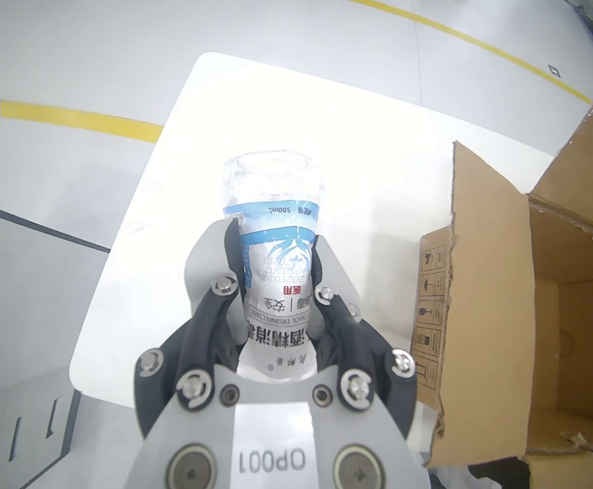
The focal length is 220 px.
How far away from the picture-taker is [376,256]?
13.61 inches

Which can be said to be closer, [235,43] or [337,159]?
[337,159]

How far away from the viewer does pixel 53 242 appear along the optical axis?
21.17 inches

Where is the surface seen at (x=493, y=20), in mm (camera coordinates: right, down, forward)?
(1939, -2021, 1704)

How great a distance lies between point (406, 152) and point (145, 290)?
0.490 metres

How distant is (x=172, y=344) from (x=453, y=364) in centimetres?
15.7

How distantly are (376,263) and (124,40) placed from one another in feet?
5.763

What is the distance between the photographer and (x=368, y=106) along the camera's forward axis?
1.383ft

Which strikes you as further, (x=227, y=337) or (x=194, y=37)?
(x=194, y=37)

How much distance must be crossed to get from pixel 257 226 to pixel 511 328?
0.206m

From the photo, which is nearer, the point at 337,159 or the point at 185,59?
the point at 337,159

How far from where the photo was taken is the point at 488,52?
5.062 ft

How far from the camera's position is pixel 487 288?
0.152 meters

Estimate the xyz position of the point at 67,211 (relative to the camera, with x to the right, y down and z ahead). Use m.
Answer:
(-0.908, -0.124, 0.891)

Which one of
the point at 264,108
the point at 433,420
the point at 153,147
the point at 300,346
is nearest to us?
the point at 300,346

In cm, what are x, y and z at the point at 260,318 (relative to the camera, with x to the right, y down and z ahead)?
(-1.1, 4.1, 11.7)

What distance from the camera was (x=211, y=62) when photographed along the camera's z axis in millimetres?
408

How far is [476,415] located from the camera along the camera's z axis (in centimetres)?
12.9

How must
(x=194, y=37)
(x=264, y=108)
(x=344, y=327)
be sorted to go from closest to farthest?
1. (x=344, y=327)
2. (x=264, y=108)
3. (x=194, y=37)

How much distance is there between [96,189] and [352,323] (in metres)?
1.214

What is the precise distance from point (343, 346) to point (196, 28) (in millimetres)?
1806

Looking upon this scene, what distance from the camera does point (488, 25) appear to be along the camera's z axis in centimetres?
166.0

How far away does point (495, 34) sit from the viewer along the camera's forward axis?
1.636 metres
